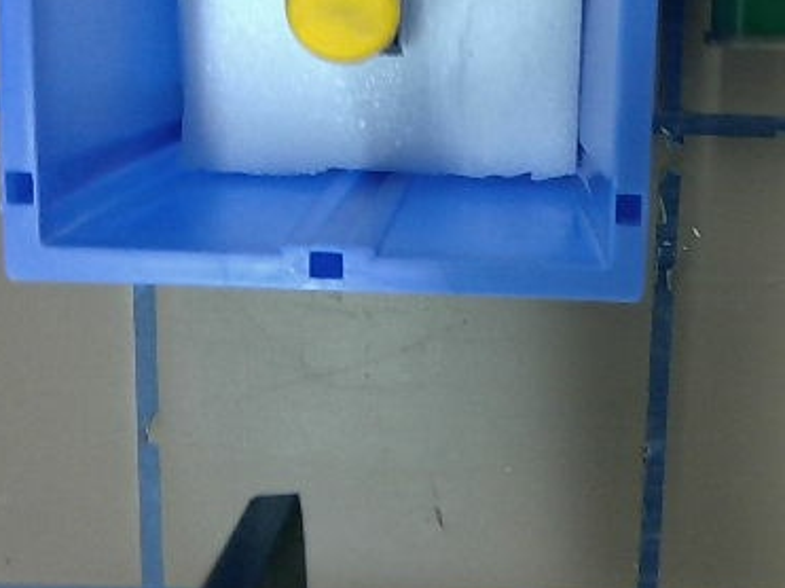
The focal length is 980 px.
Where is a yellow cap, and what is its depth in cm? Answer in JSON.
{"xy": [341, 1], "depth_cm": 32.7}
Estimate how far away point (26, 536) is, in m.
0.476
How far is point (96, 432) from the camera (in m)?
0.468
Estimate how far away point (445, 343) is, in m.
0.465
